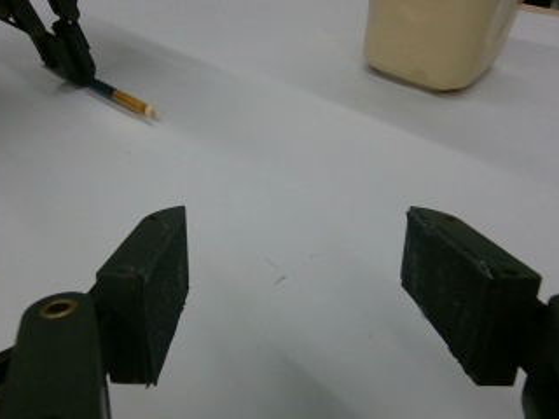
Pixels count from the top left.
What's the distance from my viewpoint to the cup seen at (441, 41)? 9.4 inches
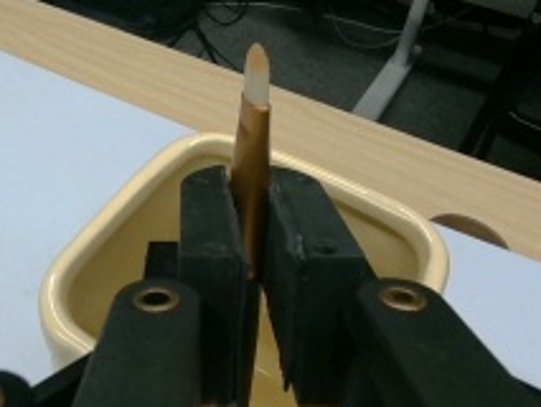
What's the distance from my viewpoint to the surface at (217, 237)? 3.2 inches
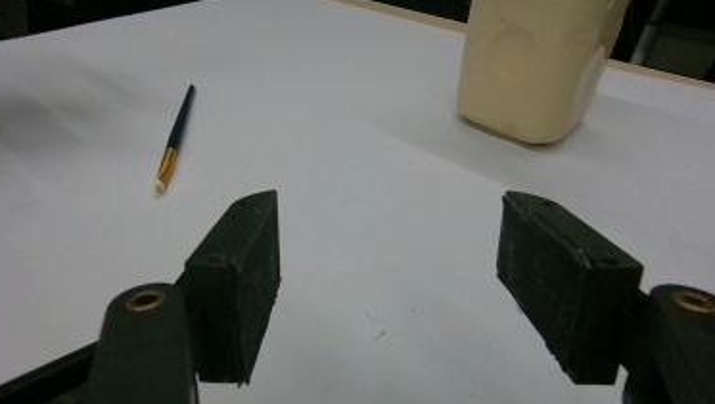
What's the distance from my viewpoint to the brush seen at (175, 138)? 11.3 inches
